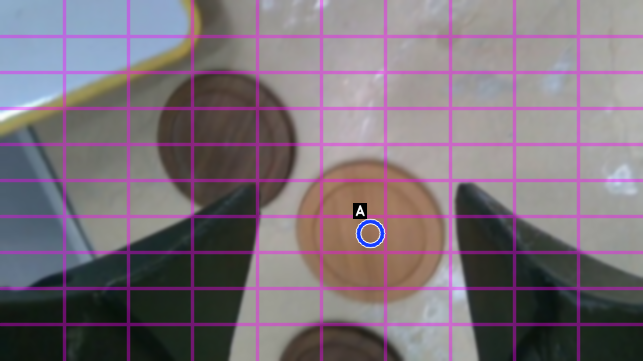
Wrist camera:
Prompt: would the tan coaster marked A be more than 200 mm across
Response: No

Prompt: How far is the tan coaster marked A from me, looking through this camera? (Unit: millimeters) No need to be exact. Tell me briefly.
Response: 277 mm, roughly.

